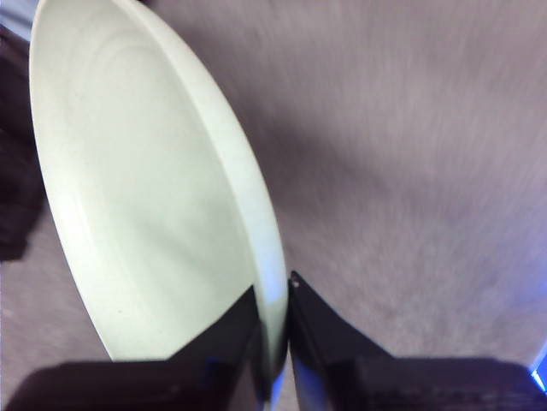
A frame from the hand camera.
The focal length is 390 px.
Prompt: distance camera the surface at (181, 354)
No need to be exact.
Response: 8 cm

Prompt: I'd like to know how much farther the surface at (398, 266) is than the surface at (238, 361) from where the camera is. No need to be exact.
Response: 18 cm

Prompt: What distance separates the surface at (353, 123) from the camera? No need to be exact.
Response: 27 cm

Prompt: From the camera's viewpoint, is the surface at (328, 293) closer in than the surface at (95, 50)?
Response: No

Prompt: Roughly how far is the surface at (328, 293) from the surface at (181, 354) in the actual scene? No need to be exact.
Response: 20 cm

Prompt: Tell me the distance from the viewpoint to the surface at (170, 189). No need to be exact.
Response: 17 cm

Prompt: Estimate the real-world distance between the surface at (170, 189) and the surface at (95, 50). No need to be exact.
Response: 7 cm

